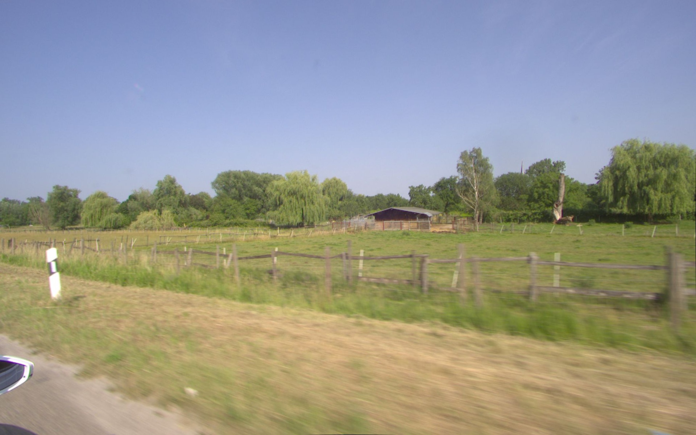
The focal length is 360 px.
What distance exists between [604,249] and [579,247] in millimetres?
1795

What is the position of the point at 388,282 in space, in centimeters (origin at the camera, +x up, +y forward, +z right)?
(-172, 1091, 123)

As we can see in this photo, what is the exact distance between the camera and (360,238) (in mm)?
48772

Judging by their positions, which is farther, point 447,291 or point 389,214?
point 389,214

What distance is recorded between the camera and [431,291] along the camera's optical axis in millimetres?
10097

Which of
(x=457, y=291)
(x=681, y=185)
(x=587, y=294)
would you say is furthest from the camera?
(x=681, y=185)

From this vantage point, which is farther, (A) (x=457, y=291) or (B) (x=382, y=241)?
(B) (x=382, y=241)

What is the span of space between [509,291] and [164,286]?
33.8ft

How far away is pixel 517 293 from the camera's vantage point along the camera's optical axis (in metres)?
9.13

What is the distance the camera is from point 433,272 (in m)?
16.7

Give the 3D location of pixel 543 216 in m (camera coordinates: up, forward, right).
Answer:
(1.23, 64.73, 35.42)

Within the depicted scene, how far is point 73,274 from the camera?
45.7 feet

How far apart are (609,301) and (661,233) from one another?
151 ft

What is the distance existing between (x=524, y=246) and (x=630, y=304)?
27.9 meters

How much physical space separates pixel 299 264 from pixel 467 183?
52.0 metres

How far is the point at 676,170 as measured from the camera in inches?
2012

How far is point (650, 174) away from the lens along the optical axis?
52339 millimetres

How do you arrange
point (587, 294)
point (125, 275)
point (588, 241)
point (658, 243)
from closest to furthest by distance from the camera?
point (587, 294) < point (125, 275) < point (658, 243) < point (588, 241)

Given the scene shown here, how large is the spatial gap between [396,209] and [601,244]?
33537mm

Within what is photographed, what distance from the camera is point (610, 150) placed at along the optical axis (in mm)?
57897

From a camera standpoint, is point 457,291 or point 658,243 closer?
point 457,291

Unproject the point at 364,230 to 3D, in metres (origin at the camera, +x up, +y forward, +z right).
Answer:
(-0.97, 60.79, 2.82)

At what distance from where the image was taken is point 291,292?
35.1ft
